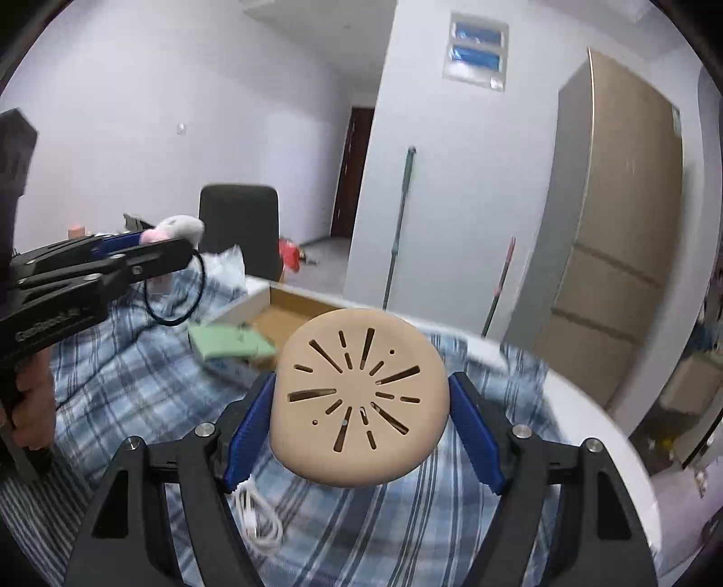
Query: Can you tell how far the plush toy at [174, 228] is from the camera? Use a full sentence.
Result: The z-distance from the camera to the plush toy at [174, 228] is 13.1 cm.
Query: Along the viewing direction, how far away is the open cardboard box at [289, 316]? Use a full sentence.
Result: The open cardboard box at [289, 316] has a depth from the camera of 44.0 cm.
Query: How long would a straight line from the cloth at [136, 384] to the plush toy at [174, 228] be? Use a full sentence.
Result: The segment joining the cloth at [136, 384] and the plush toy at [174, 228] has a length of 22.9 cm.
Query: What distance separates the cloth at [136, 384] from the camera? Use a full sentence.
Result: The estimated depth of the cloth at [136, 384] from the camera is 23.3 cm.
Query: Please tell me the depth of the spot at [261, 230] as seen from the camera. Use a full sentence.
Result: The camera is separated from the spot at [261, 230] by 111.8 cm.
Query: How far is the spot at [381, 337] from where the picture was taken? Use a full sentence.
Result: The picture puts the spot at [381, 337] at a depth of 12.1 cm.
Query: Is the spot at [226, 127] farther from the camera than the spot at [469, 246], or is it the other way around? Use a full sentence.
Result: When the spot at [226, 127] and the spot at [469, 246] are compared by camera distance, the farther is the spot at [226, 127].
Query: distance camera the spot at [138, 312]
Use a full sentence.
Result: From where the picture was taken, the spot at [138, 312] is about 33.0 cm away.
